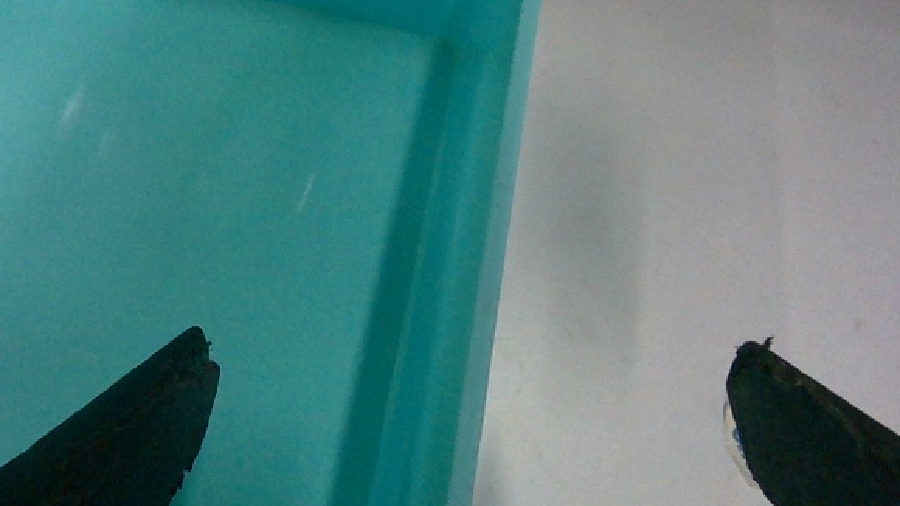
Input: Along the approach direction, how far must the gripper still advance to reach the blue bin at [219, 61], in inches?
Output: Around 5.8in.
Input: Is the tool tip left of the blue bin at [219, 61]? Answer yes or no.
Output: No.
